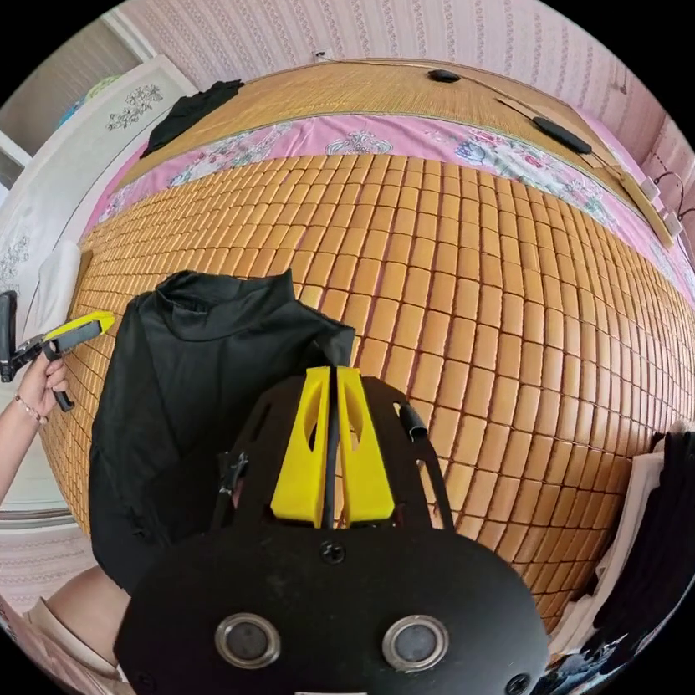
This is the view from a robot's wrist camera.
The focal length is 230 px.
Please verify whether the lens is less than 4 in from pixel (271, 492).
yes

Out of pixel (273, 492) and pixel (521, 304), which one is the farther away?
pixel (521, 304)

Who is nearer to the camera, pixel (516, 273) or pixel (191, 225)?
pixel (516, 273)

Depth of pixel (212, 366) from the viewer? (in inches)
7.8

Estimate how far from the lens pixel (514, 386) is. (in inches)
6.0

